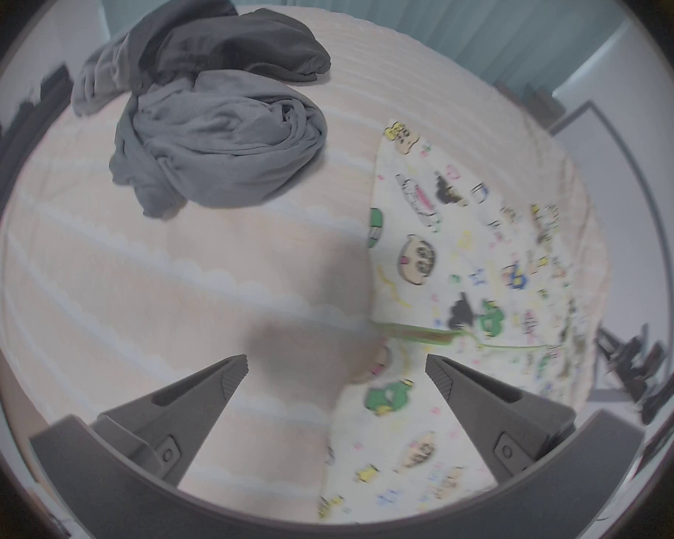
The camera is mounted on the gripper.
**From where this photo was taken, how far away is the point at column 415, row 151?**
19.7 cm

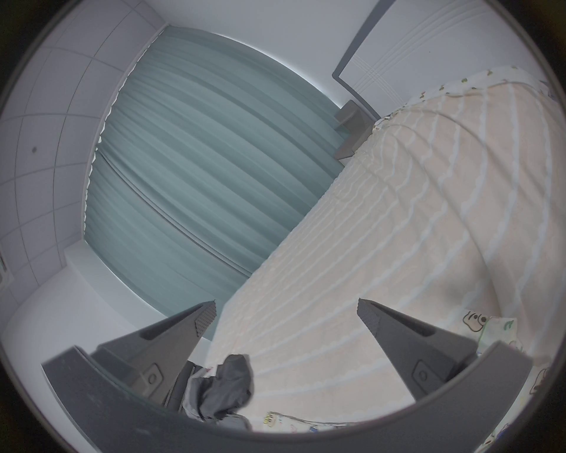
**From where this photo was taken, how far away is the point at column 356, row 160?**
73.7 cm

